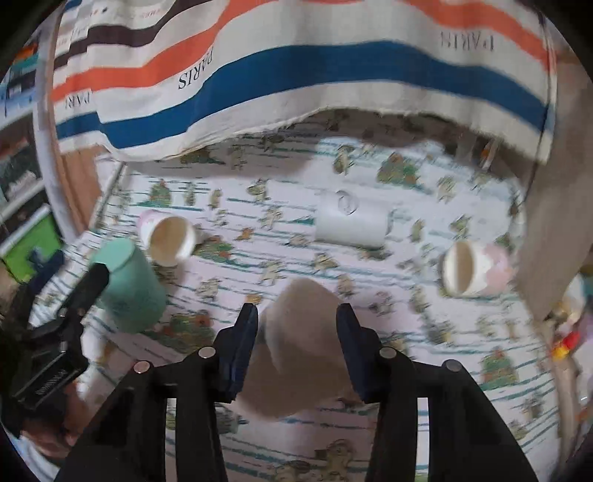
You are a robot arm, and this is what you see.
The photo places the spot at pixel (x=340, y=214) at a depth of 32.3 cm.
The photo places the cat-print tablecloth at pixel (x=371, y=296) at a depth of 28.1 cm.
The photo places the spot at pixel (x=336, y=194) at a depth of 33.7 cm.
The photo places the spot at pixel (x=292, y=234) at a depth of 39.0 cm.
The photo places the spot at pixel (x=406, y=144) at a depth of 36.8 cm.
